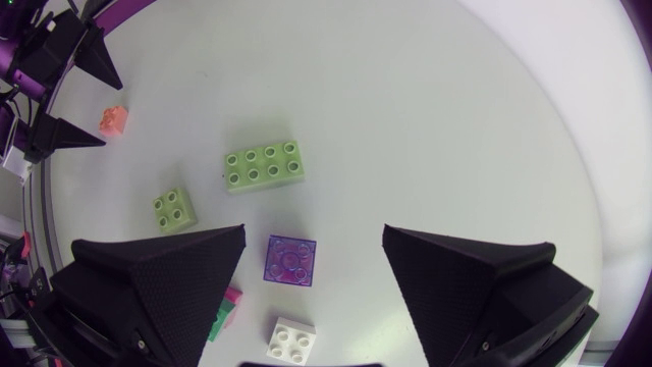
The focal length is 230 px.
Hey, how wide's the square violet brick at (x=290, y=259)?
3.1 centimeters.
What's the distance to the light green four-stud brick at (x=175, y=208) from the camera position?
16.4 centimeters.
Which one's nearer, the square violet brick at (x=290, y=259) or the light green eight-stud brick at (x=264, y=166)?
The square violet brick.
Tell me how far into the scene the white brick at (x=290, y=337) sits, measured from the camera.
13.9 centimeters.
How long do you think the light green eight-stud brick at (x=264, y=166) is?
6.4 centimeters.
